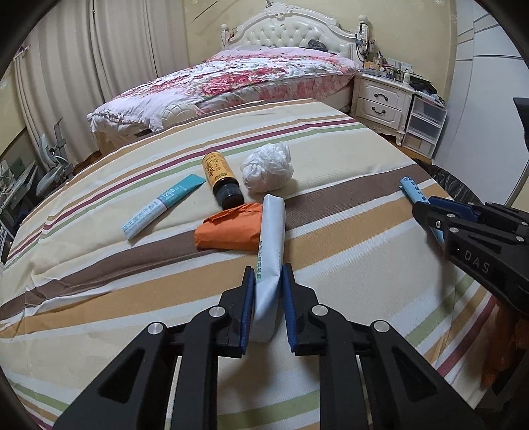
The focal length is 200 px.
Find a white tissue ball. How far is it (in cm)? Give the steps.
Location: (267, 169)
Edge pixels: (242, 173), (290, 163)
Size in the image = √((290 − 242)² + (173 − 163)²) = 49 px
Physical size ≈ 4.0 cm
Depth = focal length × physical size / size in the image = 200 × 4.0 / 49 = 16.3 cm
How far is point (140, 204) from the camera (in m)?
0.179
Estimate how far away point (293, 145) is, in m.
0.224
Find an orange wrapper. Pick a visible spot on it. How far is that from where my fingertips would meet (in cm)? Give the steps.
Where the fingertips would meet: pixel (267, 275), depth ≈ 13.1 cm
Orange wrapper: pixel (232, 229), depth ≈ 13.7 cm
Ahead = object depth − fingertip depth = 13.7 − 13.1 = 0.6 cm
Right of the fingertips ≈ -2.4 cm
Down from the fingertips ≈ -3.0 cm
Total distance = √(ahead² + right² + down²) = √(0.6² + (-2.4)² + (-3.0)²) = 3.9 cm
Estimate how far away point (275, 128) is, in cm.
25.6
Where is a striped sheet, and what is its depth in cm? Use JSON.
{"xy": [403, 282], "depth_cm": 11.3}
